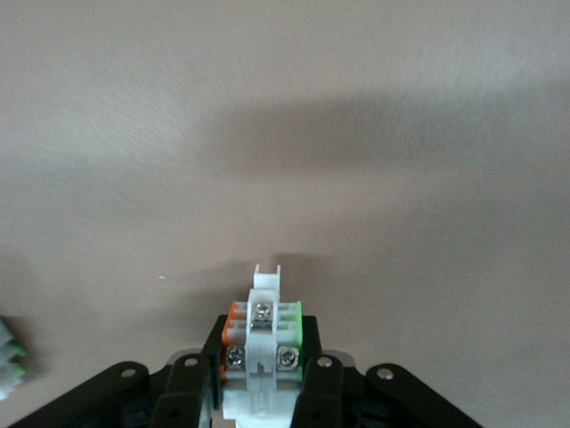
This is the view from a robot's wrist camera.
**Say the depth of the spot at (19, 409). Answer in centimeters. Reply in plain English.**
Measured from the camera, the spot at (19, 409) is 18.0 cm away.

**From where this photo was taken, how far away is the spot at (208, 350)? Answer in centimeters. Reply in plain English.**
The spot at (208, 350) sits 12.9 cm from the camera.

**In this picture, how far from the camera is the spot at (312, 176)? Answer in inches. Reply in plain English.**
From the viewpoint of this photo, the spot at (312, 176) is 6.2 in away.

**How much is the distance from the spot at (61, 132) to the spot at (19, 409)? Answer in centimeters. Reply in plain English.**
distance from the spot at (61, 132) to the spot at (19, 409) is roughly 14.7 cm

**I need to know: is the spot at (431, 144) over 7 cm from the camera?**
Yes

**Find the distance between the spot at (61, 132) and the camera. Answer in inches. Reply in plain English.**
The z-distance from the camera to the spot at (61, 132) is 5.8 in.

